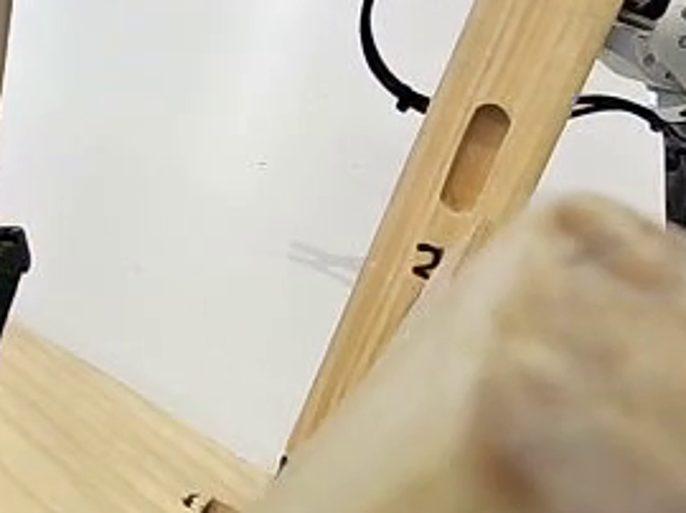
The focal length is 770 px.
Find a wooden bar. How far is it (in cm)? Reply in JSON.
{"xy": [636, 496], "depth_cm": 5.6}
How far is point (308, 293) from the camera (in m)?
0.381
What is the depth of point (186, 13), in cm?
58.7
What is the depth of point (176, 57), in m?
0.525
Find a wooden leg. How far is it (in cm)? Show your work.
Pixel: (539, 1)
Opposite edges: (442, 79), (560, 134)
Span in pixels = sqrt((560 - 442)^2 + (134 - 79)^2) = 130 px
Real span: about 3.5 cm
Distance = focal length * real span / span in pixels = 770 * 3.5 / 130 = 20.7 cm
